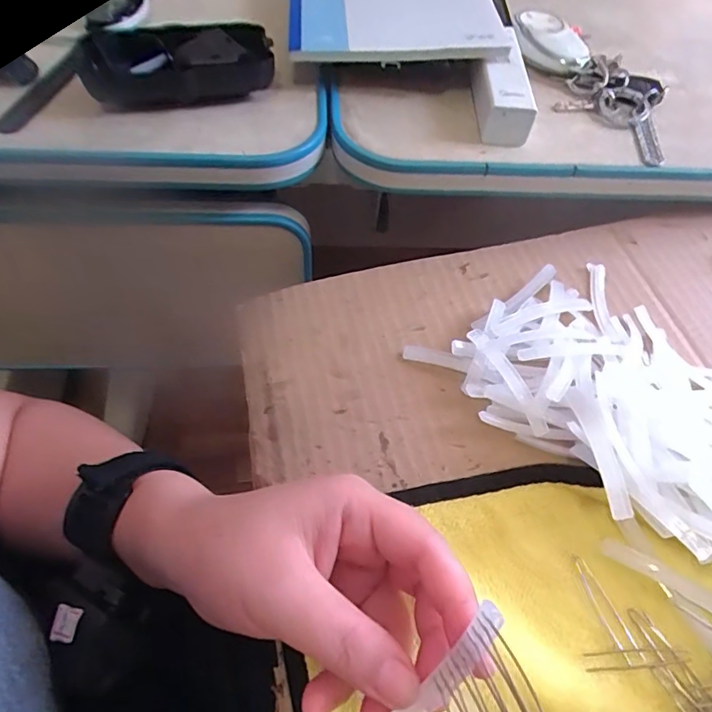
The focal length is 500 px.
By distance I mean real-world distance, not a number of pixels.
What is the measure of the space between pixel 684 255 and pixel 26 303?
1.597ft

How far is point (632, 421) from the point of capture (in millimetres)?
232

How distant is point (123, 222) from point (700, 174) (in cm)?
37.8

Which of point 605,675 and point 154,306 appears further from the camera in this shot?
point 154,306

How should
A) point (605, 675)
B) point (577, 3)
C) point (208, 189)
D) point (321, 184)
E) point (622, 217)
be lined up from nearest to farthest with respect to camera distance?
point (605, 675) < point (208, 189) < point (622, 217) < point (321, 184) < point (577, 3)

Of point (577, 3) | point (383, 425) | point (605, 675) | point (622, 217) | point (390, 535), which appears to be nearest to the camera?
point (390, 535)

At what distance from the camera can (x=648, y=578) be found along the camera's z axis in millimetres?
222

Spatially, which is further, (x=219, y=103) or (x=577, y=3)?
(x=577, y=3)

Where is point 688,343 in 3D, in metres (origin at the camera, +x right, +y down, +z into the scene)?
(0.196, -0.007, 0.293)

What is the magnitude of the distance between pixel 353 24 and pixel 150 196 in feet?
1.135

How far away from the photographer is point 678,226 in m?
0.345

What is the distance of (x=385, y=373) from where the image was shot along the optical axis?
0.285 m

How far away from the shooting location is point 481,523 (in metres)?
0.236

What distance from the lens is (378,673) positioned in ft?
0.509

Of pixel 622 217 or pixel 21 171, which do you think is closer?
pixel 21 171

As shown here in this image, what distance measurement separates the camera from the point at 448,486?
0.245m

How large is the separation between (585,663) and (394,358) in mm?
168

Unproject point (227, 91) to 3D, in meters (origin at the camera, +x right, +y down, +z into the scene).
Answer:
(-0.083, -0.171, 0.320)

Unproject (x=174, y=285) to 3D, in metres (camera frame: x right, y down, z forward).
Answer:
(-0.144, -0.056, 0.394)

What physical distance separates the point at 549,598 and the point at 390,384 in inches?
5.04

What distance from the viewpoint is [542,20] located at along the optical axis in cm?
37.3

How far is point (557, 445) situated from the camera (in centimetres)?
25.1

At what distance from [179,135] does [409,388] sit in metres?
0.203
